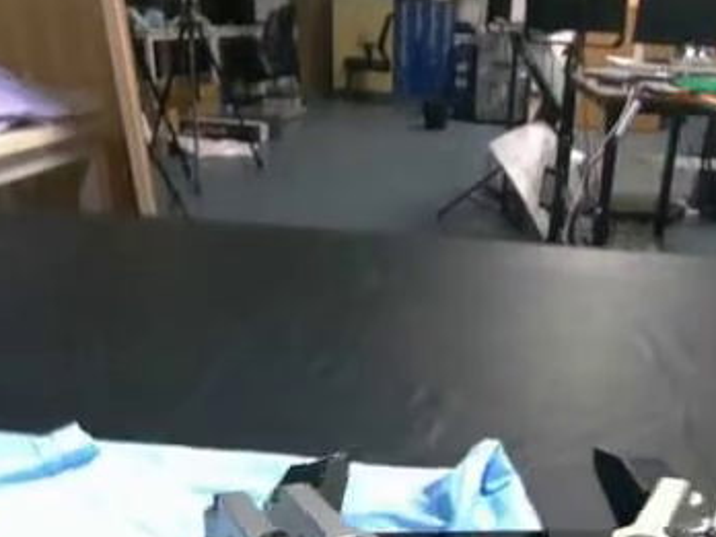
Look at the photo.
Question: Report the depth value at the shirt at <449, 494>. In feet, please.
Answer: 0.8 feet

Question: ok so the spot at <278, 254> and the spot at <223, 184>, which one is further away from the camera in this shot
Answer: The spot at <223, 184>

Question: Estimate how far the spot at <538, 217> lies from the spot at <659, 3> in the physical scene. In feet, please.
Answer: 4.5 feet

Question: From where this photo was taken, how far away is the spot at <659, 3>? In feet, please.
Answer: 11.1 feet

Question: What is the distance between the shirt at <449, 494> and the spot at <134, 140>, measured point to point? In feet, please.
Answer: 3.2 feet

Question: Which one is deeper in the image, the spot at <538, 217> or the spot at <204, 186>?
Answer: The spot at <204, 186>

